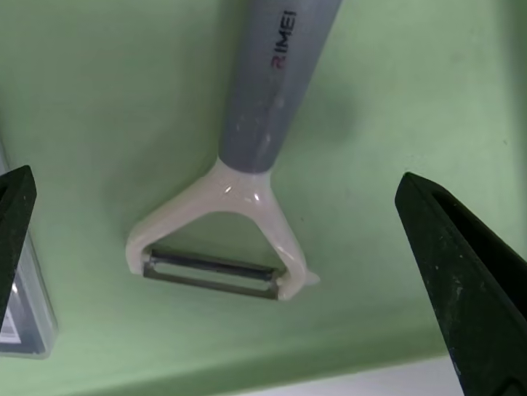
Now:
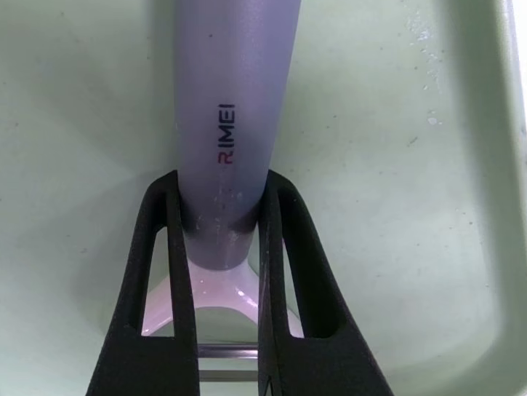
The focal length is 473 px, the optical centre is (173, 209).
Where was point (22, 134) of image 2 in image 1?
[111, 46]
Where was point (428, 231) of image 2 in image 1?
[465, 151]
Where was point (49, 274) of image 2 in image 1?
[118, 186]
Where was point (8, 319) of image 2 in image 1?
[75, 232]
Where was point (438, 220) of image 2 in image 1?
[475, 139]
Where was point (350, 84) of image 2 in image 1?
[402, 3]
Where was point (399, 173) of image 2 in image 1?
[441, 91]
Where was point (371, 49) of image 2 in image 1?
out of view
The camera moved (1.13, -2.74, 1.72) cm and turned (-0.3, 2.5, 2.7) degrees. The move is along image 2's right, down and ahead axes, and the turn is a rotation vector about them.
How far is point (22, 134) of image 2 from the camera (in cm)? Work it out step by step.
Match in image 1: (111, 46)
Lens distortion: small
With the camera's turn undone = (111, 46) rotated by (0.3, -2.5, -2.7) degrees = (82, 46)
Shift in y = 46 - 134 = -88 px
Pixels from centre = 46 - 209 = -163 px
Depth = (focal length * move down - pixels from centre * move ahead) / shift = (473 * (-2.74) - (-163) * 1.72) / (-88) = (-1296.02 - (-280.36)) / (-88) = -1015.66 / (-88) = 11.5 cm
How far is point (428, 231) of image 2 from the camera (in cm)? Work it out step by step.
Match in image 1: (465, 151)
Lens distortion: small
With the camera's turn undone = (465, 151) rotated by (0.3, -2.5, -2.7) degrees = (434, 137)
Shift in y = 137 - 231 = -94 px
Pixels from centre = 137 - 209 = -72 px
Depth = (focal length * move down - pixels from centre * move ahead) / shift = (473 * (-2.74) - (-72) * 1.72) / (-94) = (-1296.02 - (-123.84)) / (-94) = -1172.18 / (-94) = 12.5 cm
